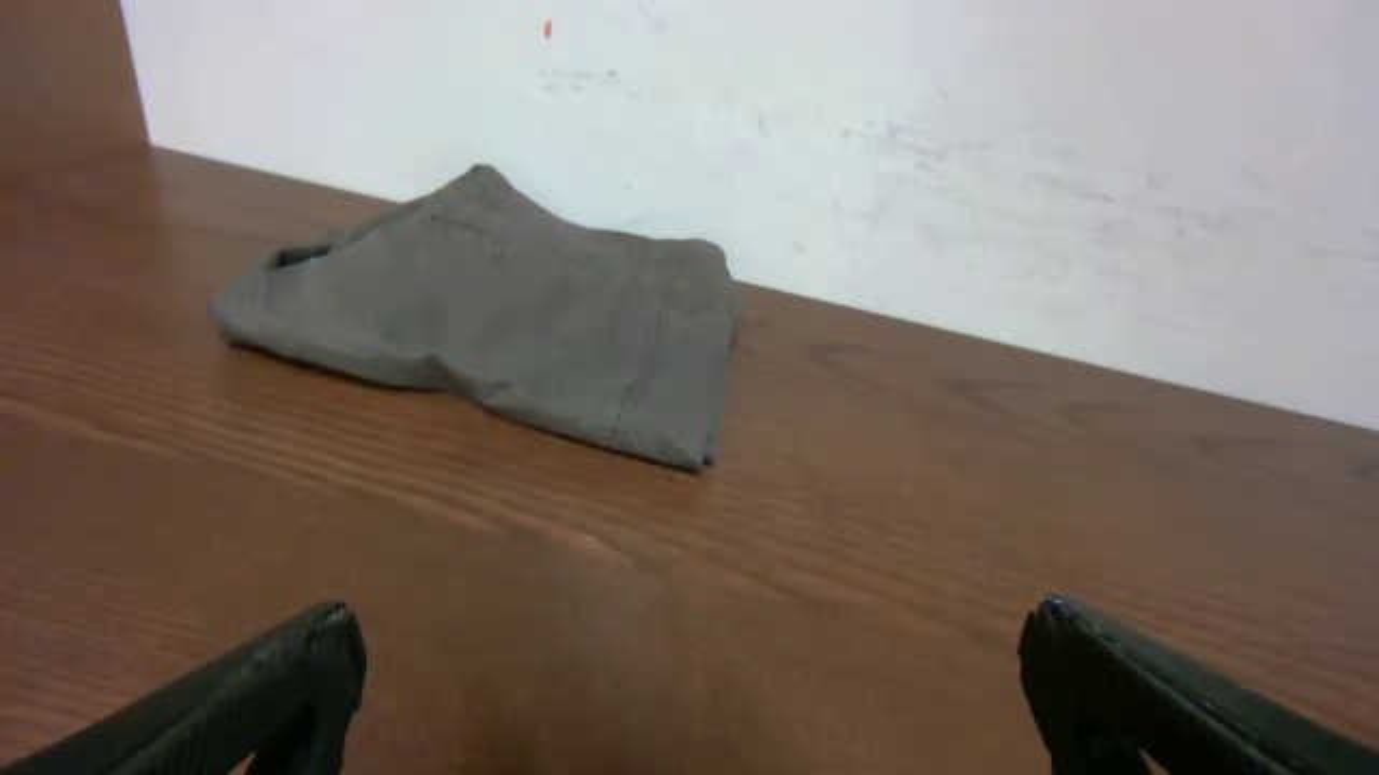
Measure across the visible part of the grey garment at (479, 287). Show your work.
True size ≈ 27.5 cm
Opposite edges: (321, 243), (729, 358)
Apparent size = √((729 − 321)² + (358 − 243)²) = 424 px
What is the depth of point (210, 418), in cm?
34.4
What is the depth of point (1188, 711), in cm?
6.6
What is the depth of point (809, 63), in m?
0.502
